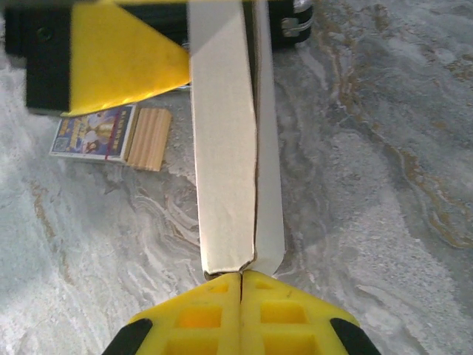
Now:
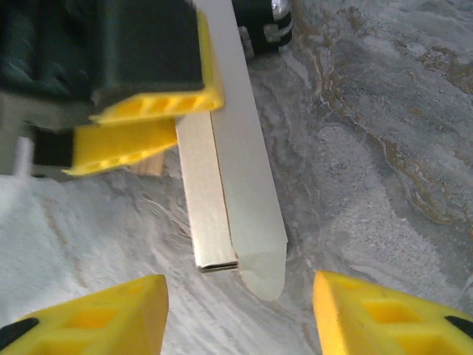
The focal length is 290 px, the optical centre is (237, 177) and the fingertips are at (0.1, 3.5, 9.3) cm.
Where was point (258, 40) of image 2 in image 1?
[276, 33]
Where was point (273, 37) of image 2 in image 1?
[291, 31]
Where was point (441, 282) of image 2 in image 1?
[454, 312]
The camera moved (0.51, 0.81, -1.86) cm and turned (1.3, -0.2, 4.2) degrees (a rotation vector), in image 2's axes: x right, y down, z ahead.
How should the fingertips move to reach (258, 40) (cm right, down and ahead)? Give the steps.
Same point in image 1: (276, 33)
Lens distortion: small
Without the rotation = (276, 33) rotated by (-1.3, 0.2, -4.2) degrees = (266, 39)
Disparity in x = 266 - 258 = 8 px, too small to triangulate
Depth ≈ 27.8 cm
Right of the camera ≈ 2.0 cm
Down from the camera ≈ -13.3 cm
From the fingertips = (right, down, depth) - fingertips = (2.0, -13.3, 27.8) - (0.1, 3.5, 9.3) = (1.9, -16.8, 18.5) cm
Between the fingers? no
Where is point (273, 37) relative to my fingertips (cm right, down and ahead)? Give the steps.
Same point in image 1: (291, 31)
Lens distortion: small
Without the rotation = (291, 31) rotated by (-1.3, 0.2, -4.2) degrees = (281, 36)
Disparity in x = 281 - 273 = 8 px, too small to triangulate
Depth ≈ 27.4 cm
Right of the camera ≈ 3.5 cm
Down from the camera ≈ -13.4 cm
From the fingertips = (right, down, depth) - fingertips = (3.5, -13.4, 27.4) - (0.1, 3.5, 9.3) = (3.4, -16.9, 18.1) cm
Between the fingers? no
